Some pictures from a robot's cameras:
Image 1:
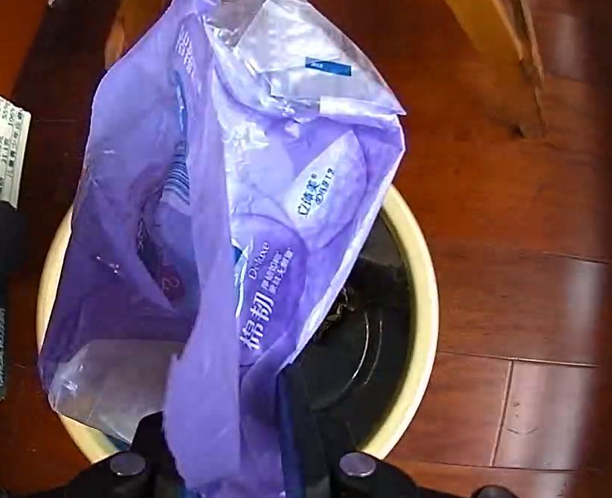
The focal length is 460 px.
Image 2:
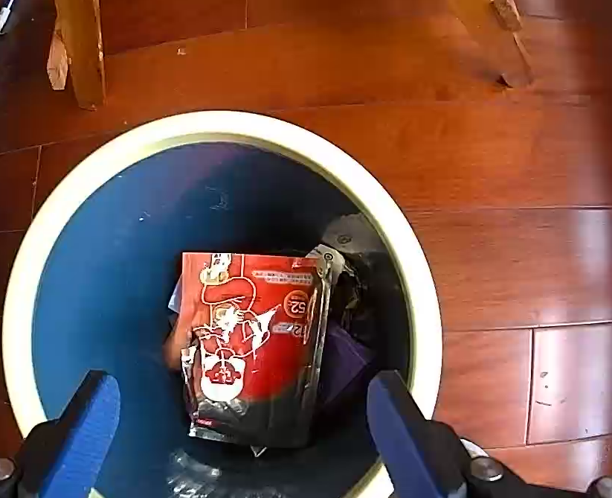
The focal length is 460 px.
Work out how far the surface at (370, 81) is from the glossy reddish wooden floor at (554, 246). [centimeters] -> 28.1 centimeters
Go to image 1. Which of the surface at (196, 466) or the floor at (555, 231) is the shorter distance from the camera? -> the surface at (196, 466)
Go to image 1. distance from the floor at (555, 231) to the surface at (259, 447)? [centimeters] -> 53.0 centimeters
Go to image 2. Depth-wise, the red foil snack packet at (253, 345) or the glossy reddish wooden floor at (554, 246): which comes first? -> the red foil snack packet
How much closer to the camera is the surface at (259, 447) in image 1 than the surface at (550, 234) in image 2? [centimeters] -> 35.3 centimeters
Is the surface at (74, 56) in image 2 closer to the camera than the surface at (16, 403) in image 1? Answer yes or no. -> yes
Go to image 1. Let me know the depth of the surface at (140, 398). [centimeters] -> 11.7 centimeters
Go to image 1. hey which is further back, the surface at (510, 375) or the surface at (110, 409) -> the surface at (510, 375)
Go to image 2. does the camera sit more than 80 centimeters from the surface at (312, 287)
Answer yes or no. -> no
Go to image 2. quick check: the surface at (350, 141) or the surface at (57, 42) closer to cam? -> the surface at (57, 42)
